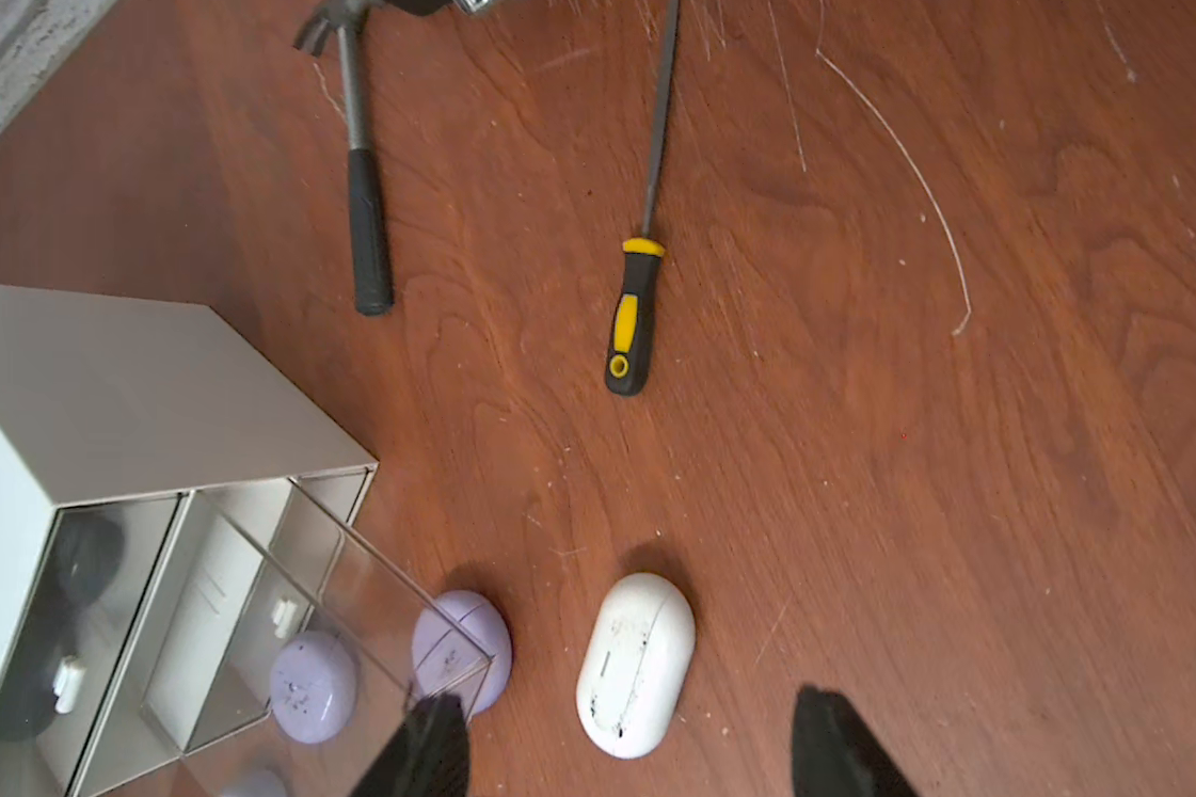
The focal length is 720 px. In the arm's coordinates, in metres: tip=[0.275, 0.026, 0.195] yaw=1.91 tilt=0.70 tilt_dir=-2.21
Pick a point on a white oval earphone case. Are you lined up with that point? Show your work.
White oval earphone case: at (633, 665)
Where the gripper would land, going straight down: (857, 530)
Gap right in the picture ≈ -0.080 m
Gap up in the picture ≈ -0.050 m
Picture right, in the arm's axes = (cos(yaw), sin(yaw)) = (cos(1.91), sin(1.91)) = (-0.333, 0.943)
Picture up, in the arm's axes = (-sin(yaw), cos(yaw)) = (-0.943, -0.333)
Move = gap right × picture right + gap up × picture up = -0.080 × (-0.333, 0.943) + (-0.050) × (-0.943, -0.333) = (0.074, -0.059) m
Target = tip + move = (0.275, 0.026) + (0.074, -0.059) = (0.349, -0.033) m
Distance to move = √(0.074² + (-0.059)²) = 0.095 m
Lined up (within 0.02 m)? 0.095 ≥ 0.02, so no
